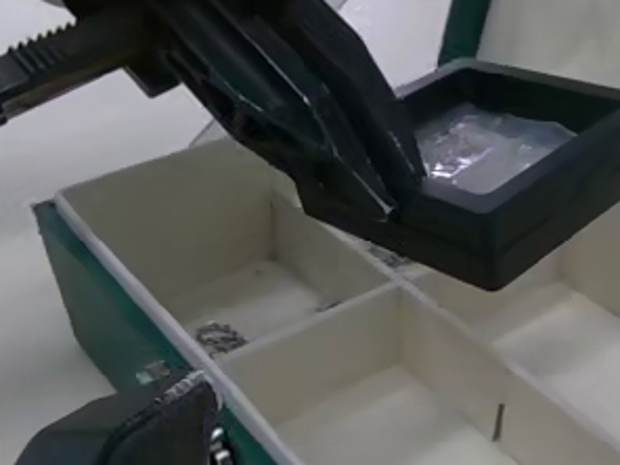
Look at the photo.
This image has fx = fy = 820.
(1) Do you think point (200,340) or point (367,216) is closer to the camera?
a. point (200,340) b. point (367,216)
Solution: b. point (367,216)
(2) how far away is point (510,269) from the camera in this shot
a. 87 mm b. 172 mm c. 341 mm d. 44 mm
Solution: b. 172 mm
(3) How far is it from point (510,269) over to point (126,342)?
a. 121 mm b. 222 mm
Solution: a. 121 mm
(4) how far away is point (262,449) from the camera in this shot
a. 185 mm b. 112 mm
Solution: a. 185 mm
(5) How much distance lies between point (260,225) and point (367,216), point to point?
a. 147 mm b. 82 mm
Solution: a. 147 mm
(6) Along the optical axis, what's the offset from point (126,342) to point (260,225)?
a. 187 mm b. 86 mm
Solution: b. 86 mm
(7) How far back from the lens is point (162,227)?
a. 1095 mm b. 161 mm c. 305 mm d. 578 mm
Solution: c. 305 mm
